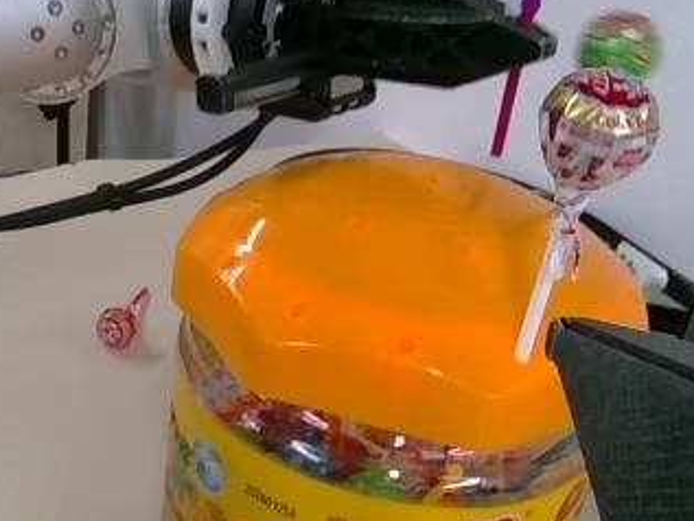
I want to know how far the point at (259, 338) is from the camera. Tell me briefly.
It's about 23.4 cm away.
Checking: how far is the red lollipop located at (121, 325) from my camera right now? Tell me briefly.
52.5 cm or so.
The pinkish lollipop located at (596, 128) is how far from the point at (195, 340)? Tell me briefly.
That's roughly 13.3 cm.
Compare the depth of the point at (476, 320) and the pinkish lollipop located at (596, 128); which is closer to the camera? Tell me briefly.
It looks like the pinkish lollipop located at (596, 128) is nearer.
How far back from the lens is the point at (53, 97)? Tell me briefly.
It's about 34.6 cm away.
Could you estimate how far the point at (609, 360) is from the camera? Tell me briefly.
I'd estimate 9.5 cm.
